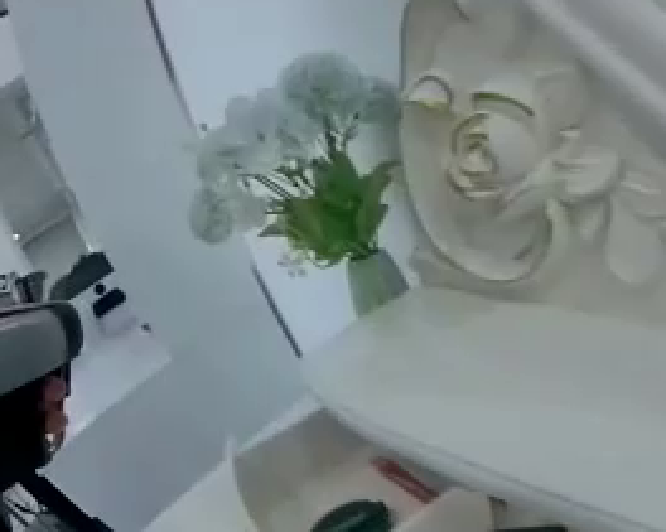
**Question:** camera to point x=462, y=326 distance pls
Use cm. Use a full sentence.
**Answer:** Point x=462, y=326 lies at roughly 23.8 centimeters from the camera.

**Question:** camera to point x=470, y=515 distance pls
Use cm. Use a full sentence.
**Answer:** Point x=470, y=515 lies at roughly 15.6 centimeters from the camera.

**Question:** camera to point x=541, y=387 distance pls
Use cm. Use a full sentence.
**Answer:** Point x=541, y=387 lies at roughly 15.4 centimeters from the camera.

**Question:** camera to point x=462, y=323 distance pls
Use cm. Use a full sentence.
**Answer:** Point x=462, y=323 lies at roughly 24.0 centimeters from the camera.

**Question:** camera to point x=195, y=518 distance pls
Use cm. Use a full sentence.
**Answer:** Point x=195, y=518 lies at roughly 31.6 centimeters from the camera.

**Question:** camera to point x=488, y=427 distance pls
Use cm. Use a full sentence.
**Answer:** Point x=488, y=427 lies at roughly 14.3 centimeters from the camera.

